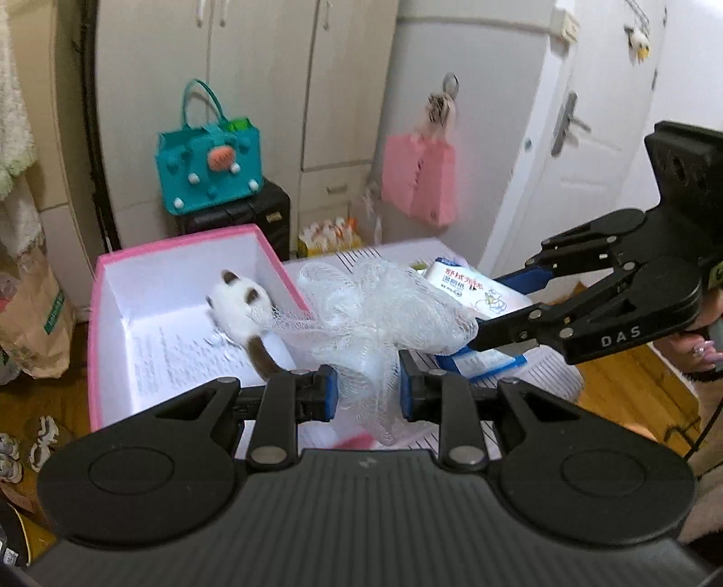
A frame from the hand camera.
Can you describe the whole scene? A black gripper holds a bundle of white mesh above a table in a room. On the table are a white container with a pink rim, holding a white and brown plush-looking item, and a white and blue packet. Behind them are pale cupboards, a teal bag on a black case, a hanging pink bag and a white door.
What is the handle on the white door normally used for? It is used to open and close the door.
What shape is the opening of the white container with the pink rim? Roughly rectangular
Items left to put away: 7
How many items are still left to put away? There are 7 items left to put away.
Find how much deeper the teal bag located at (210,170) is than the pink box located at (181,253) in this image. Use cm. 44.0
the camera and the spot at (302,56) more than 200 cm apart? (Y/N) N
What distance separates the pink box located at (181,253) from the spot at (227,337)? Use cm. 11.2
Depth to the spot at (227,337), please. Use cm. 37.2
